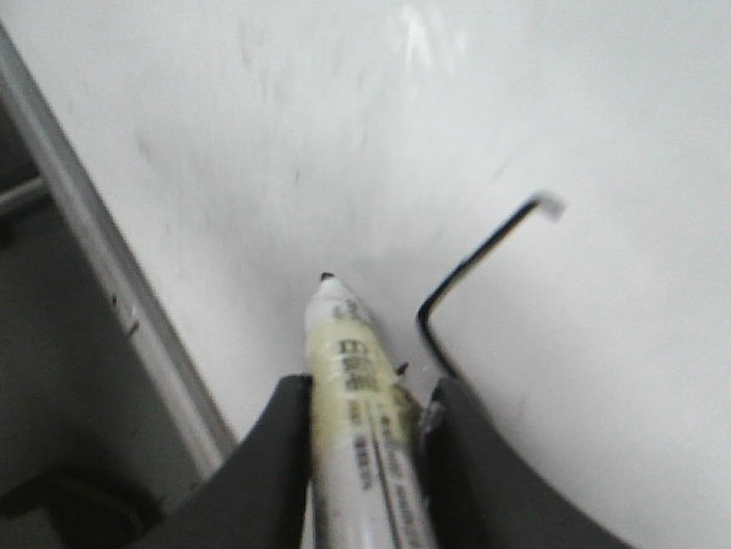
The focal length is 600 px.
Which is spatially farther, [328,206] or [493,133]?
[328,206]

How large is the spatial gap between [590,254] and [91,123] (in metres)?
0.197

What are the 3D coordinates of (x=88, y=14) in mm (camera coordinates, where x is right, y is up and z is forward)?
(-108, 101, 236)

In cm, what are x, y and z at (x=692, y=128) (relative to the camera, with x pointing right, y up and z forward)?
(7.2, 3.2, 13.2)

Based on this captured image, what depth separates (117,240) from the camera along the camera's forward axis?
0.238 metres

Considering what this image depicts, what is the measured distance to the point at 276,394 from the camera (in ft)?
0.353

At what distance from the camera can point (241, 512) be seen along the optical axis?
7.2 cm

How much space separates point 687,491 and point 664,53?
0.100 m

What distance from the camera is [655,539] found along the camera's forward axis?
0.477ft

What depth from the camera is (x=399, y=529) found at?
7.4 cm

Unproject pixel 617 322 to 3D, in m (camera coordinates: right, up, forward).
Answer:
(0.061, -0.011, 0.144)

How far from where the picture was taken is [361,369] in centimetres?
10.2

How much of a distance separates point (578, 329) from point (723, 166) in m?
0.049

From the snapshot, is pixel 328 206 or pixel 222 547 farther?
pixel 328 206

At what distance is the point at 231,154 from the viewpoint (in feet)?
0.670

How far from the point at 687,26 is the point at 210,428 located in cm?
18.5

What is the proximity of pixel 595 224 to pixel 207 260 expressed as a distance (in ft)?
0.433

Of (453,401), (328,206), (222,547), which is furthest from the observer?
(328,206)

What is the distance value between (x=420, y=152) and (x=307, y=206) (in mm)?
42

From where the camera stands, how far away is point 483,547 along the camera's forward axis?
0.070 meters

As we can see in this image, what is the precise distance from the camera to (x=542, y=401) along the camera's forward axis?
0.513 ft

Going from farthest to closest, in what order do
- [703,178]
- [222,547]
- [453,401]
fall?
[703,178]
[453,401]
[222,547]

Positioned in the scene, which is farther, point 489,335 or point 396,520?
point 489,335
